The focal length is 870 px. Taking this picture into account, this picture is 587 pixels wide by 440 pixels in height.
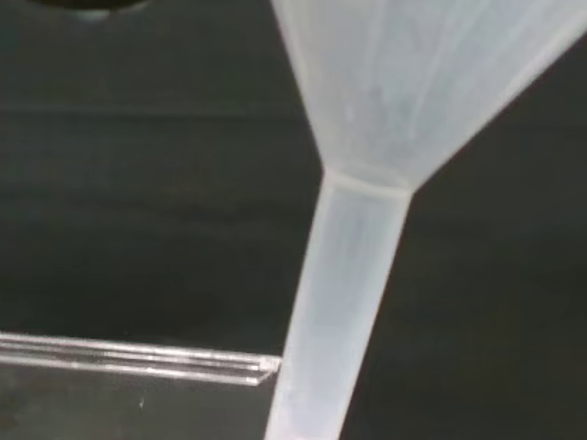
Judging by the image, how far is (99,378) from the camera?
1.007ft

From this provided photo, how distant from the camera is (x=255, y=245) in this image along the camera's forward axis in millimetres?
390

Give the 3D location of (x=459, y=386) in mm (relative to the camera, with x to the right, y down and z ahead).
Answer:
(59, 60, 309)

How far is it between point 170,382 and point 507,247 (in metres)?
0.173

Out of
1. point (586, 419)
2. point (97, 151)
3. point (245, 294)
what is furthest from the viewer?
point (97, 151)

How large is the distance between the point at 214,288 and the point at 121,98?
0.695 feet

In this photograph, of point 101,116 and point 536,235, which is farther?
point 101,116

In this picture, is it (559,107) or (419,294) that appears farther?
(559,107)

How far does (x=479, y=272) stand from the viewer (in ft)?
1.230

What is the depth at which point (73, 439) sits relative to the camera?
0.281 m

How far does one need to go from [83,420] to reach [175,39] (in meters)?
0.396

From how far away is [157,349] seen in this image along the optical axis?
0.320 m

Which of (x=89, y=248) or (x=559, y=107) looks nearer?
(x=89, y=248)

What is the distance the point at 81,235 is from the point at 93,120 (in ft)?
0.424

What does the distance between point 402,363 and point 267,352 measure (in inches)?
1.99

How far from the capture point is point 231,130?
0.498 metres

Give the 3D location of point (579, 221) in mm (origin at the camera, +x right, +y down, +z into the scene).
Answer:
(139, 1, 417)

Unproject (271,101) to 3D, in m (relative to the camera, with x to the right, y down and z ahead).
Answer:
(-0.013, -0.073, 0.538)

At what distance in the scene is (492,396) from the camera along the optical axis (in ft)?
0.999

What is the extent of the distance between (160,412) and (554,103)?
0.363m

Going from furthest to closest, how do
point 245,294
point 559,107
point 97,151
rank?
point 559,107 → point 97,151 → point 245,294

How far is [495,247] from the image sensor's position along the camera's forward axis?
1.294ft

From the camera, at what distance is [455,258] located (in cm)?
38.5
